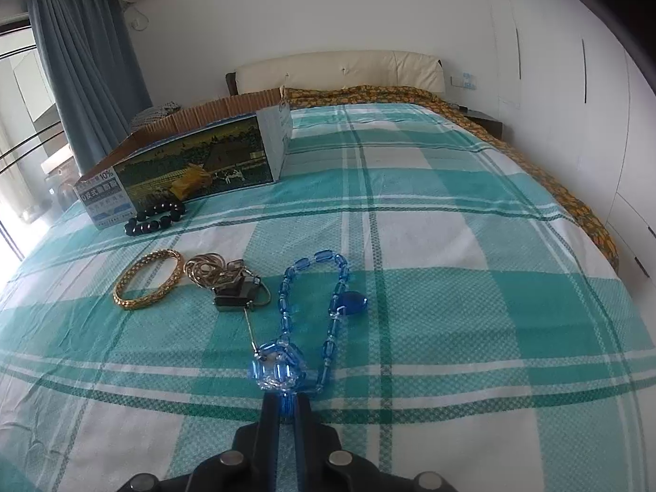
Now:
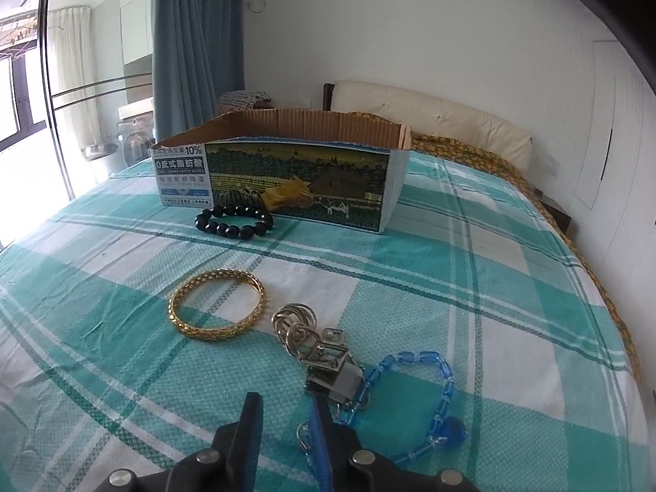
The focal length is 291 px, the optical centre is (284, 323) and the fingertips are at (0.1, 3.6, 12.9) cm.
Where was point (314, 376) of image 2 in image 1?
[219, 294]
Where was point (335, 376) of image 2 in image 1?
[238, 289]
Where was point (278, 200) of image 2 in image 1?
[184, 188]
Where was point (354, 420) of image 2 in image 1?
[262, 318]
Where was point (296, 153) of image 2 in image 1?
[184, 145]
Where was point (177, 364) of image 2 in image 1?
[126, 331]
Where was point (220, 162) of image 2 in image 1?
[130, 176]
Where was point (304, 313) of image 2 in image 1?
[211, 258]
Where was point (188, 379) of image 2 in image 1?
[135, 337]
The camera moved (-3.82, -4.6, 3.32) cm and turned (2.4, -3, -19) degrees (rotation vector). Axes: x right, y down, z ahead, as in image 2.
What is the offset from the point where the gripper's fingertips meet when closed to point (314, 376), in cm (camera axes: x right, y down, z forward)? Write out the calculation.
In image 1: (219, 294)
Lens distortion: small
Without the rotation = (219, 294) rotated by (-2.4, 3, 19) degrees = (246, 289)
Shift in y = 289 - 376 = -87 px
Pixels from centre = 289 - 323 = -34 px
Depth = (focal length * move down - pixels from centre * move ahead) / shift = (291 * (-4.6) - (-34) * 3.32) / (-87) = (-1338.6 - (-112.88)) / (-87) = -1225.72 / (-87) = 14.1 cm
Right of the camera = (x - centre x) * depth / focal length = (314 - 284) * 14.1 / 291 = 1.5 cm
Down from the camera = (y - centre y) * depth / focal length = (376 - 323) * 14.1 / 291 = 2.6 cm
Offset = (right, down, depth) - fingertips = (1.5, 2.6, 14.1) - (0.1, 3.6, 12.9) = (1.4, -1.0, 1.2) cm
Would the fingertips close on that exact spot? maybe
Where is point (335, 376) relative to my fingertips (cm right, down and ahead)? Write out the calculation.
In image 1: (238, 289)
Lens distortion: small
Without the rotation = (238, 289) rotated by (-2.4, 3, 19) degrees = (265, 291)
Shift in y = 291 - 376 = -85 px
Pixels from centre = 291 - 323 = -32 px
Depth = (focal length * move down - pixels from centre * move ahead) / shift = (291 * (-4.6) - (-32) * 3.32) / (-85) = (-1338.6 - (-106.24)) / (-85) = -1232.36 / (-85) = 14.5 cm
Right of the camera = (x - centre x) * depth / focal length = (335 - 284) * 14.5 / 291 = 2.5 cm
Down from the camera = (y - centre y) * depth / focal length = (376 - 323) * 14.5 / 291 = 2.6 cm
Offset = (right, down, depth) - fingertips = (2.5, 2.6, 14.5) - (0.1, 3.6, 12.9) = (2.4, -1.0, 1.6) cm
Would the fingertips close on that exact spot? no
